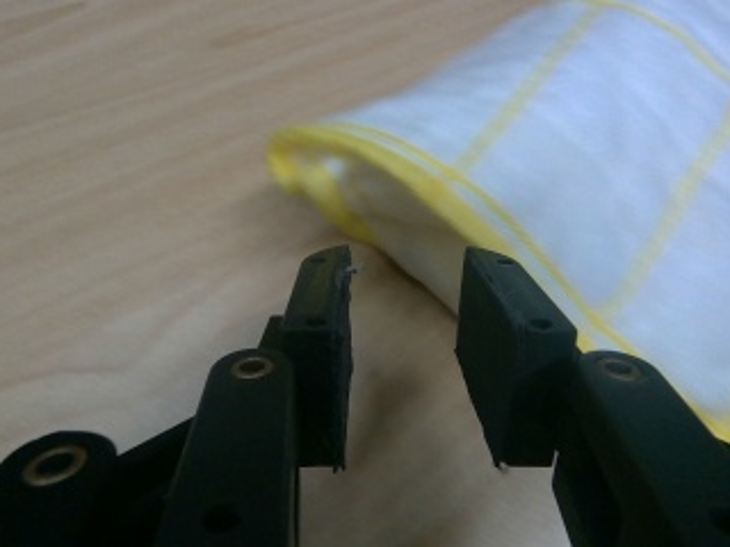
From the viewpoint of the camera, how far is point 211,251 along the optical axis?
14.6 centimetres

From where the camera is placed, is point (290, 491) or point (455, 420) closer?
point (290, 491)

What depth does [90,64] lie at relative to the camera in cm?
18.6

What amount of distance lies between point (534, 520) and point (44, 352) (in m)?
0.131

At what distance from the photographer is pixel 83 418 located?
0.123 m

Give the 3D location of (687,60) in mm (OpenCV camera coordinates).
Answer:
(95, -63, 145)

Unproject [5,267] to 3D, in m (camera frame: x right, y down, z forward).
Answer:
(-0.106, -0.002, 0.144)

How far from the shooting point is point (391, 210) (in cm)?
11.1

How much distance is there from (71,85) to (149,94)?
0.030 m

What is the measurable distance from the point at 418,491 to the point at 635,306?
0.064 metres

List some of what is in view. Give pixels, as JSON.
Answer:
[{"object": "folded hem", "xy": [537, 263]}]

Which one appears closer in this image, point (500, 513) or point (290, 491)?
point (290, 491)

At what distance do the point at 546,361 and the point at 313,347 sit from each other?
34 millimetres

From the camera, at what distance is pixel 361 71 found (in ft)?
0.598

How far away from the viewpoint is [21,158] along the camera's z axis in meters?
0.164

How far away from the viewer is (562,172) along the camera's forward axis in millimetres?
125

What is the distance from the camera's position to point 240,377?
6.9 centimetres

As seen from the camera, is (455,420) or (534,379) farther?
(455,420)
